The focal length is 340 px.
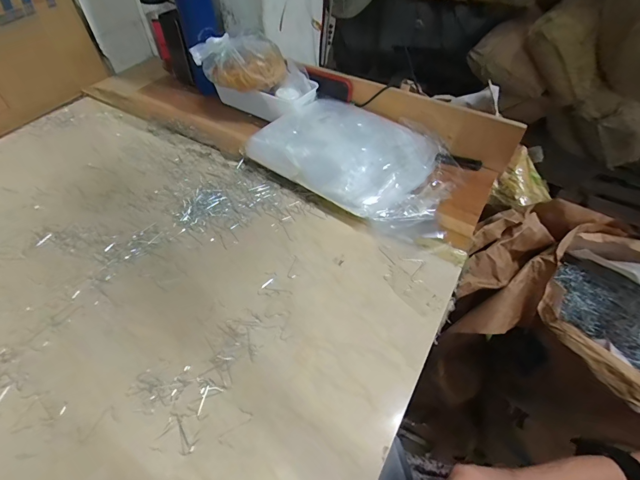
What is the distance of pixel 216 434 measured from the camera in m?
0.32

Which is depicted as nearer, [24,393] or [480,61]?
[24,393]

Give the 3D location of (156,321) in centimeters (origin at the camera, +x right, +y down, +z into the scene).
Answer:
(-18.7, 9.3, 38.9)

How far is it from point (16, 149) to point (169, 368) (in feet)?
1.70

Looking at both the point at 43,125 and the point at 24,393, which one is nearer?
the point at 24,393

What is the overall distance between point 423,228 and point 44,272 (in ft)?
1.64

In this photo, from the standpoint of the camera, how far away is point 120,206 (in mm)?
500

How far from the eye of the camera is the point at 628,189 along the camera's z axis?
126.9 cm

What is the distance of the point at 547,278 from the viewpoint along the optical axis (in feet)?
1.67

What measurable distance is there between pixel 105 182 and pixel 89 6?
393 millimetres

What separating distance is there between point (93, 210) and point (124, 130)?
20.0cm

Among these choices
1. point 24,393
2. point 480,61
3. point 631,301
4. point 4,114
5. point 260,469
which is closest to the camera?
point 260,469

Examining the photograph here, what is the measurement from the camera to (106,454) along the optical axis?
30.6 centimetres

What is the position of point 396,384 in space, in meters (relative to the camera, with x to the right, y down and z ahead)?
(0.079, 0.149, 0.351)

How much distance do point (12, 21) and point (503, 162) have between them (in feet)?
2.74

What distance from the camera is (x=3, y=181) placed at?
0.53 m

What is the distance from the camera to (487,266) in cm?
51.2

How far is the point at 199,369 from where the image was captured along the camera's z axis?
35.5 cm

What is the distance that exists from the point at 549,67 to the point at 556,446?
121.3cm

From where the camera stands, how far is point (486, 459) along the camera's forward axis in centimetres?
87.1

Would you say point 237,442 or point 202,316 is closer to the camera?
point 237,442

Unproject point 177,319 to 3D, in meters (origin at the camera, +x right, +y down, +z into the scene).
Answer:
(-0.165, 0.092, 0.392)

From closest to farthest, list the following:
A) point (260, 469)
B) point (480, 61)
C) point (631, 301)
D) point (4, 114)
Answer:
point (260, 469), point (631, 301), point (4, 114), point (480, 61)
